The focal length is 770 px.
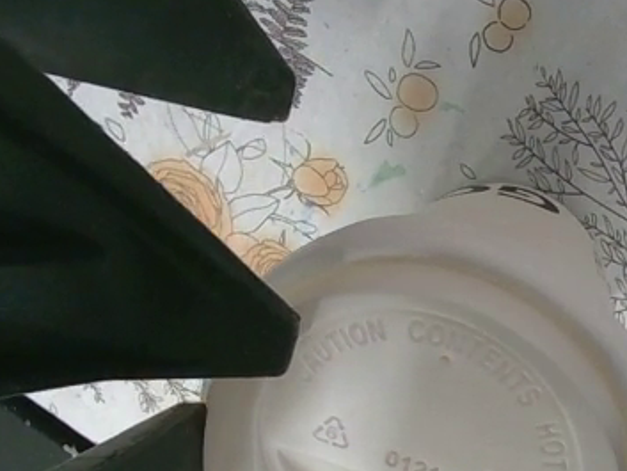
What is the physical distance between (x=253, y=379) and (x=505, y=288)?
4.8 centimetres

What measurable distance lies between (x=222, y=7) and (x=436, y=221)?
73mm

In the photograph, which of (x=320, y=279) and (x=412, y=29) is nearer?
(x=320, y=279)

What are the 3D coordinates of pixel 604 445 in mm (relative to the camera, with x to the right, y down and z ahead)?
(47, 34, 118)

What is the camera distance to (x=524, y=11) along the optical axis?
21.9 cm

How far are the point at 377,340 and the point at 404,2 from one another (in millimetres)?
137

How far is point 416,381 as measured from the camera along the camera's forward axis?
0.415 feet

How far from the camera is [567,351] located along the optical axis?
0.390ft

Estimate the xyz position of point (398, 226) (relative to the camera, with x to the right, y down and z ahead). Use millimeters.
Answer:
(15, -1, 132)

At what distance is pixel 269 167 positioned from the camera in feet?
0.870

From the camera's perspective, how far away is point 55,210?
10.3 centimetres

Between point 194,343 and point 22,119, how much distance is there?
4.2 centimetres

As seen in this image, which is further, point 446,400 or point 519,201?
point 519,201

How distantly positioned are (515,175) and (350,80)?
59mm

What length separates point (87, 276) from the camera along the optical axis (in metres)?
0.111

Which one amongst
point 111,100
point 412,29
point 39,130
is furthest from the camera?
point 111,100

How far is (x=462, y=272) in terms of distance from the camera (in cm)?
12.4

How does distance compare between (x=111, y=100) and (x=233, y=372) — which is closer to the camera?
(x=233, y=372)

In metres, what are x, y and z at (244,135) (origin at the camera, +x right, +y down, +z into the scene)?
(-0.022, -0.032, 0.266)

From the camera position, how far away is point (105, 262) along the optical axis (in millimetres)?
110

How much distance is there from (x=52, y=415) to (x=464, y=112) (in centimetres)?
22.0

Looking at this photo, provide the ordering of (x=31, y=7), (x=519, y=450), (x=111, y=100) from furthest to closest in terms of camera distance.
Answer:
(x=111, y=100) > (x=31, y=7) > (x=519, y=450)

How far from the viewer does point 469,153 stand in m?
0.236
